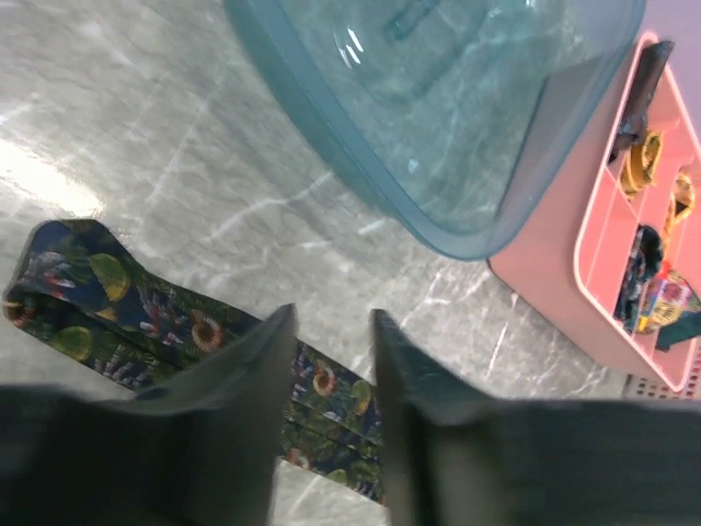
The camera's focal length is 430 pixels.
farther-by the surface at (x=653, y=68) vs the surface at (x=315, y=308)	56 millimetres
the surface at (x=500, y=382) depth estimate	401 millimetres
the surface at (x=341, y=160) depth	278 millimetres
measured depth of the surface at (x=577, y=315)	367 millimetres
